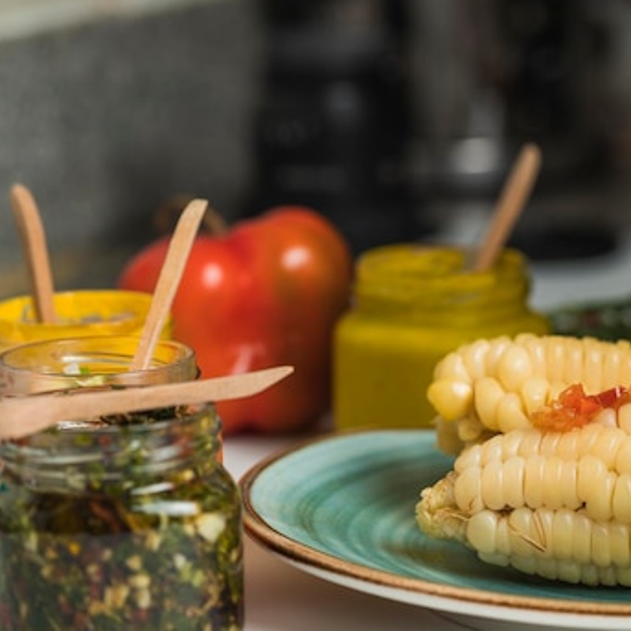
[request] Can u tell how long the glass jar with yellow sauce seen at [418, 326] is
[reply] Approx. 8.6 cm.
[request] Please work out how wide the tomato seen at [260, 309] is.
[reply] Approx. 9.1 cm.
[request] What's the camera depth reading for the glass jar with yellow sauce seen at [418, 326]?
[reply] Approx. 97.8 cm.
